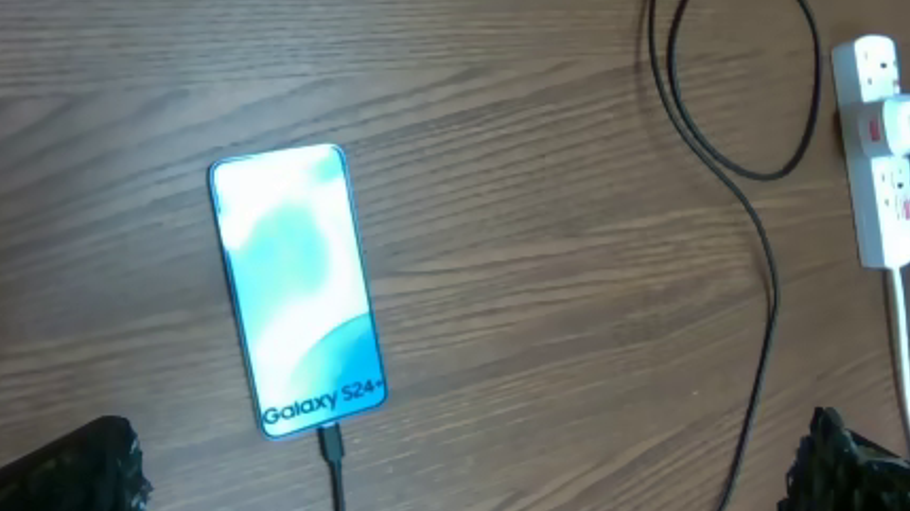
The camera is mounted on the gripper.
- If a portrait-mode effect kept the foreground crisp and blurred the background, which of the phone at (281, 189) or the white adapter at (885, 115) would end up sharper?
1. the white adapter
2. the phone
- 2. the phone
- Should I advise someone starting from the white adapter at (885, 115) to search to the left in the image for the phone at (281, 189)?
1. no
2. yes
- 2. yes
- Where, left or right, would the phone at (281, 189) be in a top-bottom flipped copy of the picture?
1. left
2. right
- 1. left
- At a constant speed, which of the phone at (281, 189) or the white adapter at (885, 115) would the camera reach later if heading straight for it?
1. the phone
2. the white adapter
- 2. the white adapter
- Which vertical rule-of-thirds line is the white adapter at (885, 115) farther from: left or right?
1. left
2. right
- 1. left
